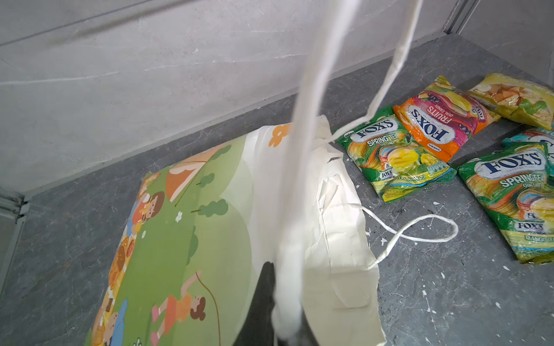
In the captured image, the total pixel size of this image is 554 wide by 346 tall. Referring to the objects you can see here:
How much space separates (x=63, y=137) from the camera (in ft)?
1.25

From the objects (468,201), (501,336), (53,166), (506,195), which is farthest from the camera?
(53,166)

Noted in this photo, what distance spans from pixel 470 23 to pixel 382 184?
57.8 cm

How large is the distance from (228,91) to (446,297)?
50.2 cm

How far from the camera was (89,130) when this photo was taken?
390mm

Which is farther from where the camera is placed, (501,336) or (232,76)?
(232,76)

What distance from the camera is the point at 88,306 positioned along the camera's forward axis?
0.30m

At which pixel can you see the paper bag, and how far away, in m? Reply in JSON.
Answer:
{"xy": [185, 224], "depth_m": 0.173}

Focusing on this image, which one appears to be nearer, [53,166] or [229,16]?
[229,16]

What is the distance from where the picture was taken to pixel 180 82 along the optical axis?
0.39m

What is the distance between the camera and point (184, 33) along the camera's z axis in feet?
1.09

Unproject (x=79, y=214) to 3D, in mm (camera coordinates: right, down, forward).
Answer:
(-387, 93, 378)

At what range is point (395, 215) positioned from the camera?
31.5 cm

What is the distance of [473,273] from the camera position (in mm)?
267

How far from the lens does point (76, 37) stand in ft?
0.94

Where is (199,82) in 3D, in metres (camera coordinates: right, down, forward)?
(-0.163, -0.160, 0.405)

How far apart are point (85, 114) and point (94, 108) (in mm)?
20

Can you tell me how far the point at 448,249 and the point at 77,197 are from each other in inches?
26.60
